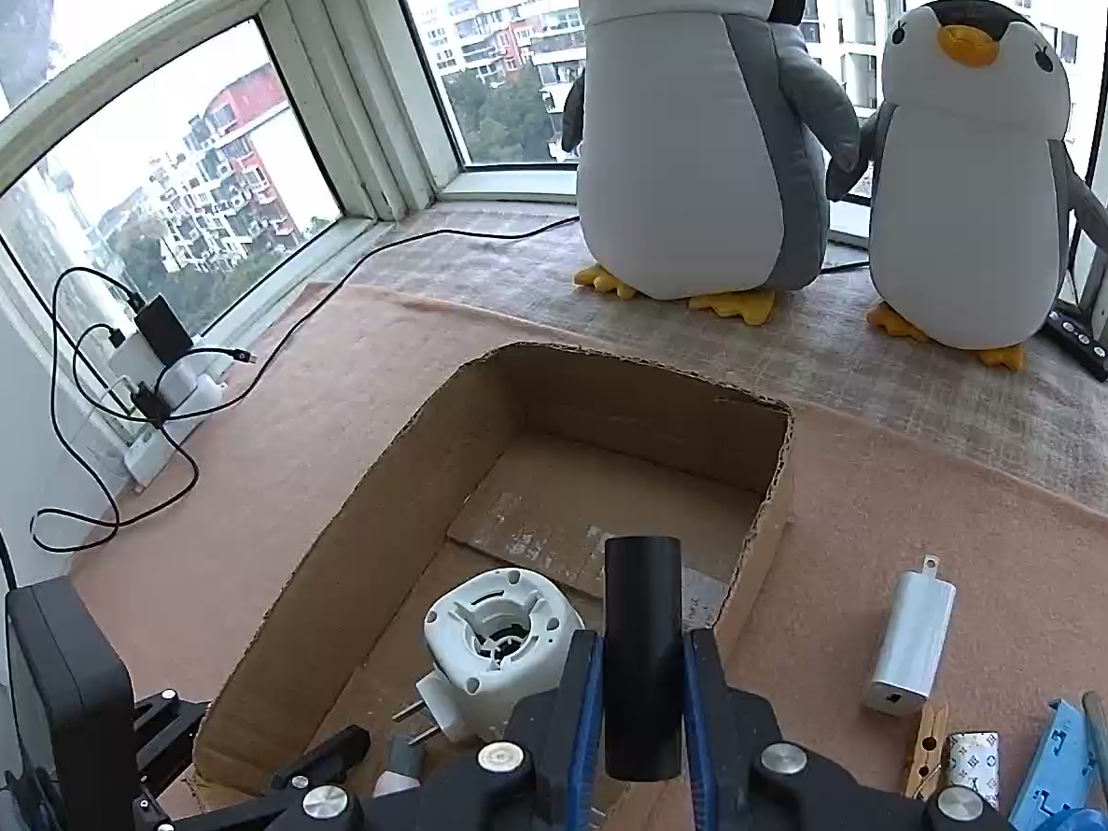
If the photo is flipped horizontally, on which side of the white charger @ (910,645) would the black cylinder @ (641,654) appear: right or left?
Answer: right
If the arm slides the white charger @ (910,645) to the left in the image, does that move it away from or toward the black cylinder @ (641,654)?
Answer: toward
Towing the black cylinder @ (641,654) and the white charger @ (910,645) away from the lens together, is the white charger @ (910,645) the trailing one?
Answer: no
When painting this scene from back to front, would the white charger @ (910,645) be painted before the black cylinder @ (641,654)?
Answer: yes
